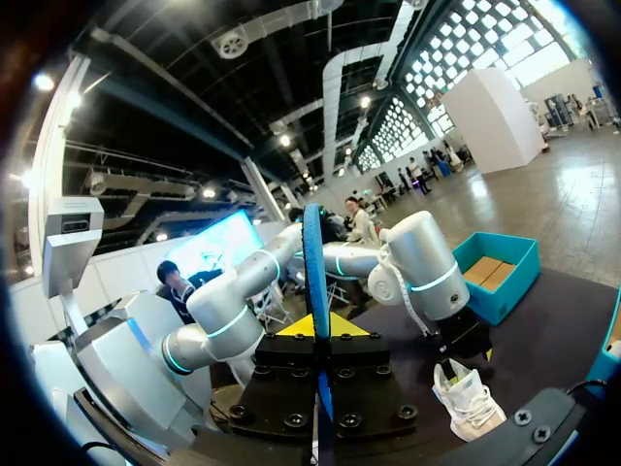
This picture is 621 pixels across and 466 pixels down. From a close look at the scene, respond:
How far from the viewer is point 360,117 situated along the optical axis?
6.89 m

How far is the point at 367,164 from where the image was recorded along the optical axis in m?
7.40

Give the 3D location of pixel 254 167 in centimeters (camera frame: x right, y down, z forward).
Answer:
(-217.8, -223.5, 588.7)

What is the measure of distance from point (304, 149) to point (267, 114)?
2.50m

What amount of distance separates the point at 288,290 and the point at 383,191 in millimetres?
4862

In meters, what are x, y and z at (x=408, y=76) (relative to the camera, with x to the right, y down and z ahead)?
(3.016, -5.850, 5.159)

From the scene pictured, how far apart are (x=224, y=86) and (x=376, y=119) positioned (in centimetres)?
615.8

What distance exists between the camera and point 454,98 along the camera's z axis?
355.5cm

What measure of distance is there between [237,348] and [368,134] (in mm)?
8583

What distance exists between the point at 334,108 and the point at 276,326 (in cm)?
620.2

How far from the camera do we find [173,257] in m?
1.76

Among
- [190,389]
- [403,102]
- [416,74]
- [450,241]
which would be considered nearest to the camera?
[190,389]

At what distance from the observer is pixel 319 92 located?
4836 mm

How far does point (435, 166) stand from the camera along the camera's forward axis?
6.67 meters

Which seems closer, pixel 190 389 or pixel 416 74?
pixel 190 389

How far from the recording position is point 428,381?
43.2 cm

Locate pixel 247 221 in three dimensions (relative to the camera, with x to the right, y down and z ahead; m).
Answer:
(-0.824, -0.183, 2.101)

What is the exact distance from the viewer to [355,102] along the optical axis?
586.3 cm

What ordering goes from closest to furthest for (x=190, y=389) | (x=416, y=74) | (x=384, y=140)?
(x=190, y=389), (x=416, y=74), (x=384, y=140)

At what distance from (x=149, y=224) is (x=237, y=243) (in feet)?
13.99

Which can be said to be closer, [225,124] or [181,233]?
[225,124]

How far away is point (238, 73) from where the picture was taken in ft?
9.59

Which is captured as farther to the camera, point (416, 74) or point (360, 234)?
point (416, 74)
